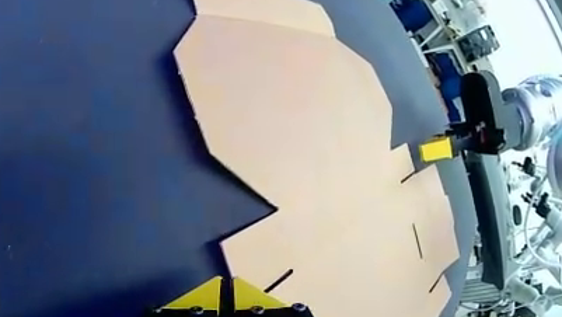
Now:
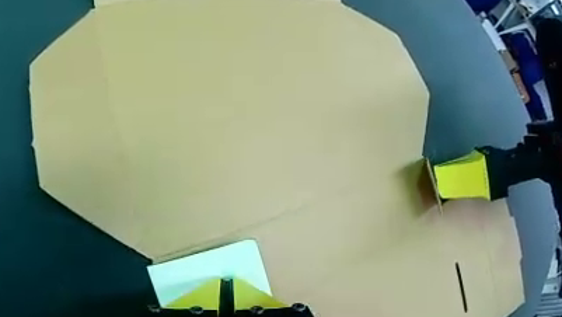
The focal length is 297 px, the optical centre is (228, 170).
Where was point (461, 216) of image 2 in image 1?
[418, 186]
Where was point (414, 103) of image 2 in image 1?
[382, 112]
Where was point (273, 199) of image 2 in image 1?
[327, 169]
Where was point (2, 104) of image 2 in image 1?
[140, 80]
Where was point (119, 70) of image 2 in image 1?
[234, 73]
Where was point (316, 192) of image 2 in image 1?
[344, 167]
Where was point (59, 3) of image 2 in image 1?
[163, 1]
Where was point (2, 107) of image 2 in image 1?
[140, 83]
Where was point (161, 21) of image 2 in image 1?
[248, 40]
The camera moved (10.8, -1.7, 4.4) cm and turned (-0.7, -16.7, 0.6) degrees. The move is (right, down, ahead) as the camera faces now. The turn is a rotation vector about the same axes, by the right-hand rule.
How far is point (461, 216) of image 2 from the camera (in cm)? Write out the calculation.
Same point in image 1: (418, 186)
Lens distortion: too large to triangulate
Estimated depth ≈ 17.2 cm
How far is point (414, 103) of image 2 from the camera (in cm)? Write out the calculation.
Same point in image 1: (382, 112)
Lens distortion: too large to triangulate
Estimated depth ≈ 18.5 cm
